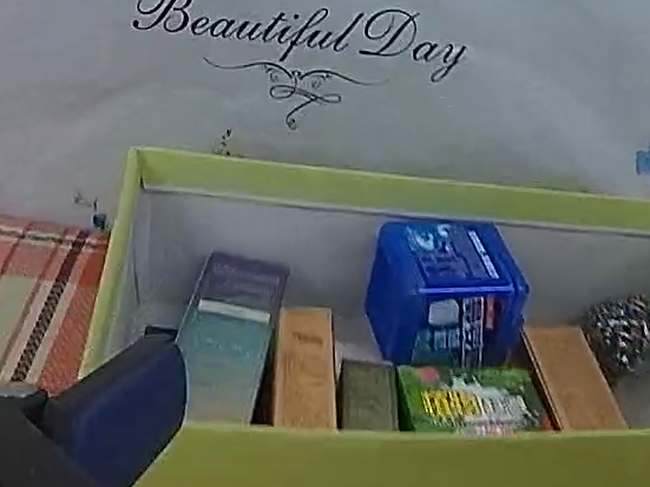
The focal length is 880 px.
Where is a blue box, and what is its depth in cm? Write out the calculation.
Location: (447, 293)
Endpoints: (367, 290), (527, 296)
Span in the image = √((527 - 367)² + (296 - 290)²) = 160 px
True span ≈ 7.2 cm
Depth = focal length × true span / span in the image = 880 × 7.2 / 160 = 39.6 cm
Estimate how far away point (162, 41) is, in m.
0.44
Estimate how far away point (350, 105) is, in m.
0.47
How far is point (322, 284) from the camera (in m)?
0.42
